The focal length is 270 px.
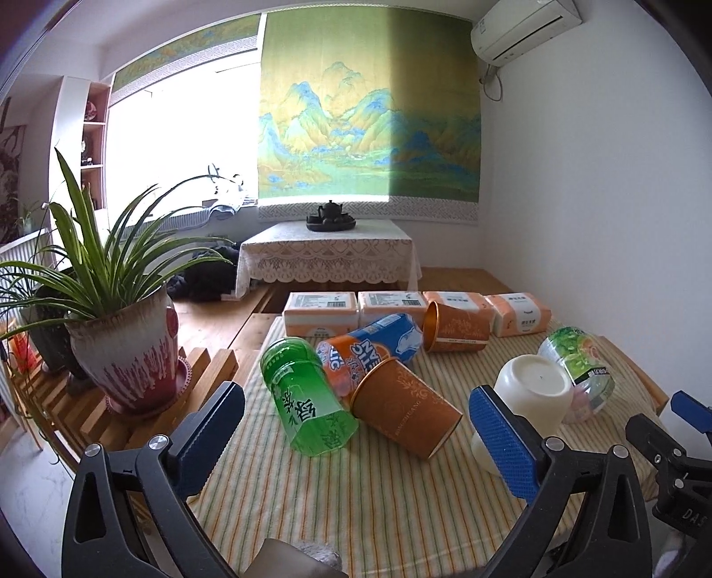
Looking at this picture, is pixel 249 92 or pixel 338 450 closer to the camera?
pixel 338 450

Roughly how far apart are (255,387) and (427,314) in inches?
10.40

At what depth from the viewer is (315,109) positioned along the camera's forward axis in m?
1.397

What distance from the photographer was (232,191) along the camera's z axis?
2221 millimetres

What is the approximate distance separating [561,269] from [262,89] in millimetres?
2036

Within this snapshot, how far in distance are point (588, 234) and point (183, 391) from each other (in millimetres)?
1375

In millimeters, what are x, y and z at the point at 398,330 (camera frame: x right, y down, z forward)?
(48, 33, 325)

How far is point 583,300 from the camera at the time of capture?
88.4cm

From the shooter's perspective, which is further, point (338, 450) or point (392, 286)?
point (392, 286)

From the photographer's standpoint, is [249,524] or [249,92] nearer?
[249,524]

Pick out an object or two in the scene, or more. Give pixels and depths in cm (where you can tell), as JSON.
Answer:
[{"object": "potted plant", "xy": [120, 329]}, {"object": "orange-blue bottle", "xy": [370, 351], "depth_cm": 29.5}, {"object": "green bottle", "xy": [307, 405], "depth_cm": 21.3}]

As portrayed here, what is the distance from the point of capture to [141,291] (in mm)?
270

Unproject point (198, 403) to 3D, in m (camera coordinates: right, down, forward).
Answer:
(-0.211, 0.133, 0.302)

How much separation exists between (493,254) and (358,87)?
4.678ft

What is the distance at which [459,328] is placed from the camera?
353 millimetres

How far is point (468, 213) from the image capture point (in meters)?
1.705

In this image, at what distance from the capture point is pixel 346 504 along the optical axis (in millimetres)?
178

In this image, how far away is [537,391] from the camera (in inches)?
6.57
